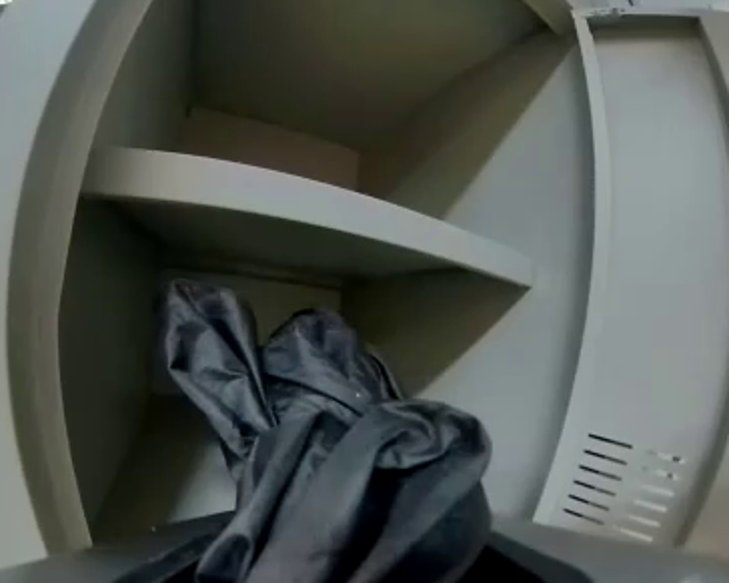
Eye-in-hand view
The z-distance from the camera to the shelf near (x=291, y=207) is 14.2 cm.
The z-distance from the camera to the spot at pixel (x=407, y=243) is 17.1 cm.
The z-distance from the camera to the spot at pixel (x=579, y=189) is 19.3 cm.
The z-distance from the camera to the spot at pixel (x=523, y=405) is 20.4 cm.
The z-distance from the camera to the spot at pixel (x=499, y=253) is 20.4 cm.
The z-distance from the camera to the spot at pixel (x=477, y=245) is 19.3 cm.
